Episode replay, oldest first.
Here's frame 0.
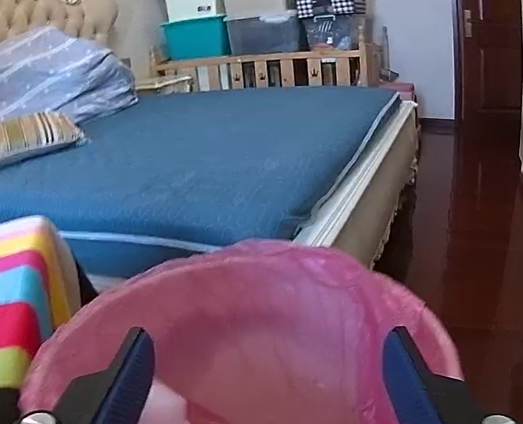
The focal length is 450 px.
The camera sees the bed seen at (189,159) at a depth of 116 cm.
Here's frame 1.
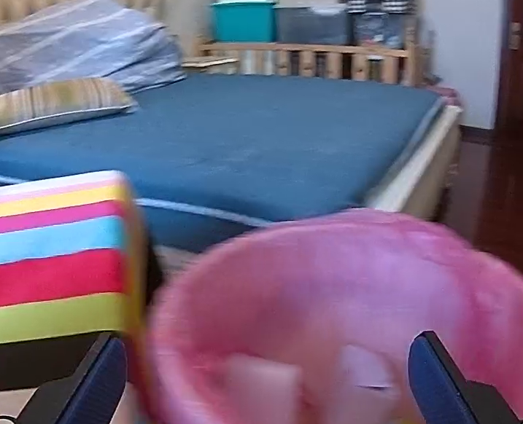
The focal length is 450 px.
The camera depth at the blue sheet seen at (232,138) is 117 cm.
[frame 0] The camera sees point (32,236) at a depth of 47 cm.
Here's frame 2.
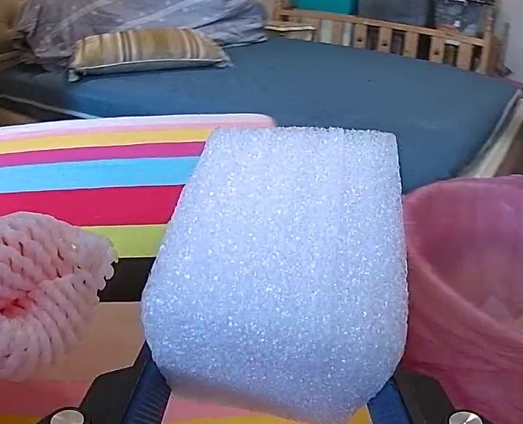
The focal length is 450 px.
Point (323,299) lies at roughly 8 cm from the camera.
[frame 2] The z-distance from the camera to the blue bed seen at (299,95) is 123 cm.
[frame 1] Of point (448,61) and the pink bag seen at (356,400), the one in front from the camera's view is the pink bag seen at (356,400).
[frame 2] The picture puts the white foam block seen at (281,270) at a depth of 9 cm.
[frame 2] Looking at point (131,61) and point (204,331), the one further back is point (131,61).
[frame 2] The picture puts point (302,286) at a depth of 9 cm.
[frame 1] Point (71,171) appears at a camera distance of 107 cm.
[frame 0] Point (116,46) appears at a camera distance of 311 cm.
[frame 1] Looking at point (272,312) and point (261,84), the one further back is point (261,84).
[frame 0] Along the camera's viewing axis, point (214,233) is 82 cm out.
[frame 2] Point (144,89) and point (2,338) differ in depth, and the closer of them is point (2,338).
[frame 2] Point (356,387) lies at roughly 8 cm from the camera.
